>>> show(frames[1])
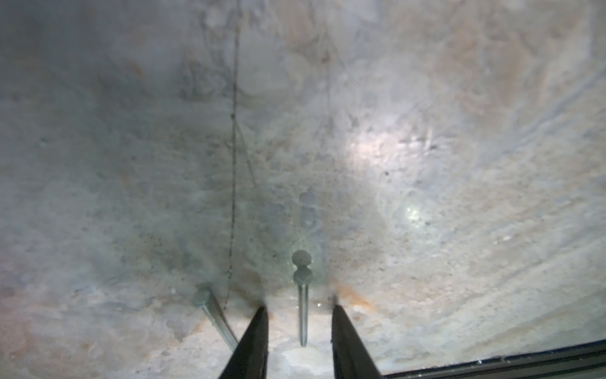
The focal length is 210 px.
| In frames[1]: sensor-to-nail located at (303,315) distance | 9.7cm |
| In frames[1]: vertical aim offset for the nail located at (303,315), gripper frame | Down: 0.2cm |
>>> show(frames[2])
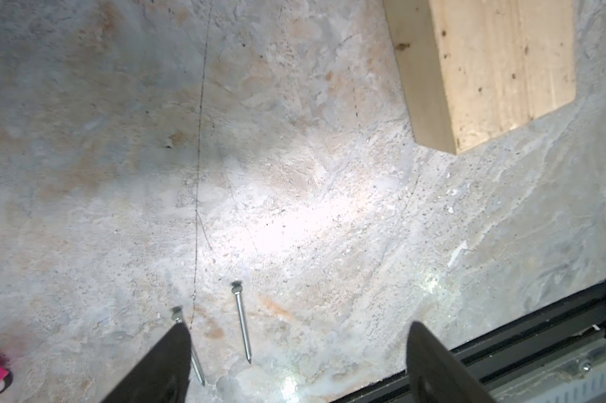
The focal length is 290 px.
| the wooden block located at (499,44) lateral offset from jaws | Right: 10.0cm |
